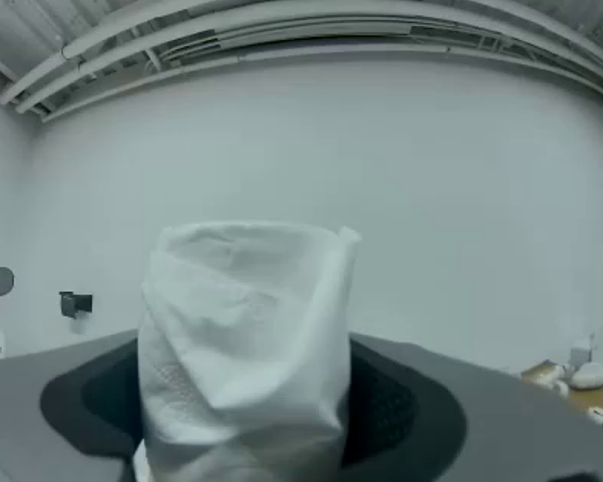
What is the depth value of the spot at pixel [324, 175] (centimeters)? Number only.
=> 107.0
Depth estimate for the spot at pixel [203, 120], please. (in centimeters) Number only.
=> 112.5
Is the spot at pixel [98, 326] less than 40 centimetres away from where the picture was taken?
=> No.
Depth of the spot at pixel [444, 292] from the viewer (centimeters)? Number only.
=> 99.0
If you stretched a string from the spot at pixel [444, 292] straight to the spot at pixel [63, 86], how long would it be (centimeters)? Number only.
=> 262.1
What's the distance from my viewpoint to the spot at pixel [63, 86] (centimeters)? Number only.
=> 86.6
